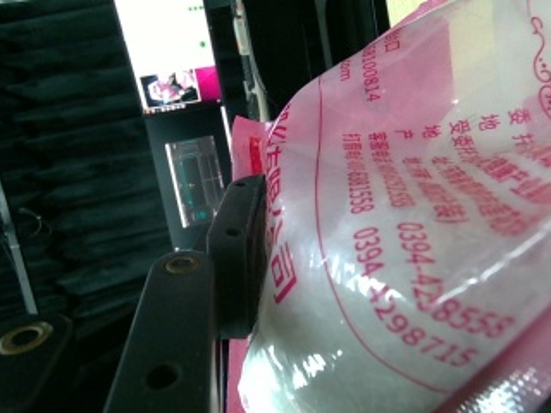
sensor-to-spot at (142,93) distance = 1.83 m
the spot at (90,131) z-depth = 2.23 m
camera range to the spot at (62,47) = 2.17 m
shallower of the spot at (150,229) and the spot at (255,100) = The spot at (255,100)
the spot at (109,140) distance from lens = 2.23 m
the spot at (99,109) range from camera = 2.21 m
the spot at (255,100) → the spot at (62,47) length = 1.37 m
